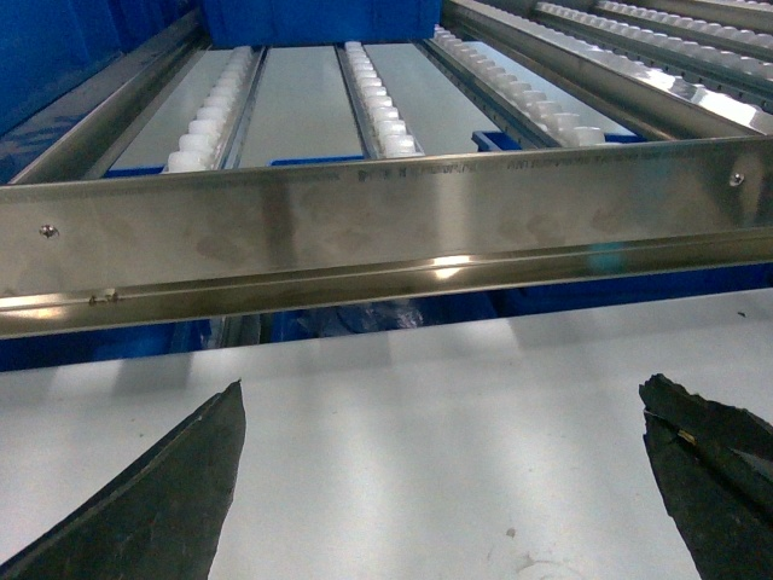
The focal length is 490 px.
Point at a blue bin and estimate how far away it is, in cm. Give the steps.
Location: (254, 23)
Opposite edges: (207, 23), (436, 23)
Apparent size = 436 - 207 = 229 px
True size: about 32.2 cm
Depth = focal length * true size / apparent size = 490 * 32.2 / 229 = 68.9 cm
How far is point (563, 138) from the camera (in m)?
0.390
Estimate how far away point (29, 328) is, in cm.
28.9
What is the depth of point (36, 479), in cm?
31.6
